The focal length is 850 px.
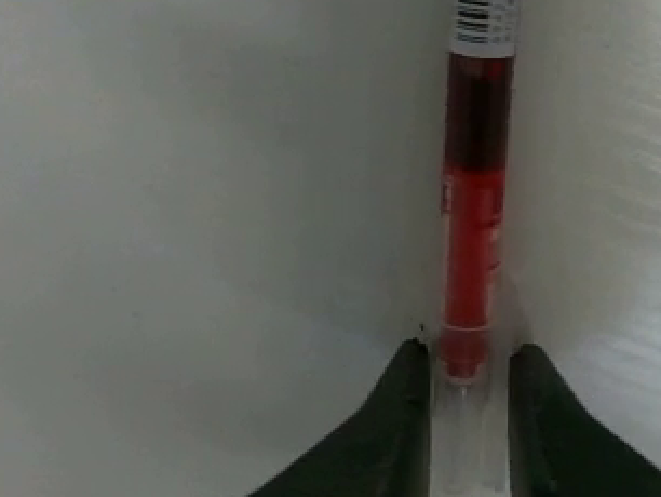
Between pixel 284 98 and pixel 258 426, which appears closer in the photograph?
pixel 284 98

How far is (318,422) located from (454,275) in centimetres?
4.7

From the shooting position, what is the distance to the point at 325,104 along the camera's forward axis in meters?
0.13

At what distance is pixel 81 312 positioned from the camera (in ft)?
0.54

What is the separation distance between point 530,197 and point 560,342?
0.03 m

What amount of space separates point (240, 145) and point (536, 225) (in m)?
0.05

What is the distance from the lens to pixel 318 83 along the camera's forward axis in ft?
0.44

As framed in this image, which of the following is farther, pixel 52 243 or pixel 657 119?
pixel 52 243

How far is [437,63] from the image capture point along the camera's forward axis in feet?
0.42

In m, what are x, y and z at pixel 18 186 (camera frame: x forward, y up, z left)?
(0.154, 0.010, 0.051)

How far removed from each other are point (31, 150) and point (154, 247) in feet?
0.08

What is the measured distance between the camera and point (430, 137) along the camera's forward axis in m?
0.13

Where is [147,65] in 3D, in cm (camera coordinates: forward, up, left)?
(13.8, 2.8, 2.8)

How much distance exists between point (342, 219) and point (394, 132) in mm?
18

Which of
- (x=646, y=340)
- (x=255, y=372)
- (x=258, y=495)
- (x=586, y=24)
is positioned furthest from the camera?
(x=255, y=372)

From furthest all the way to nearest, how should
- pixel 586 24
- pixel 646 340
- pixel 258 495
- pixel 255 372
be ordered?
pixel 255 372 → pixel 646 340 → pixel 586 24 → pixel 258 495

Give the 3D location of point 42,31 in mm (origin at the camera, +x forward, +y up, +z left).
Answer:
(139, 33, 43)

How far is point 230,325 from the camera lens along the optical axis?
6.22 inches

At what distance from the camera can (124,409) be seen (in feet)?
0.57

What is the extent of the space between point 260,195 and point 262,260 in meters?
0.01

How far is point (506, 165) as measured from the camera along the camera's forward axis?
0.418ft

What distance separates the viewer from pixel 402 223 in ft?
0.46
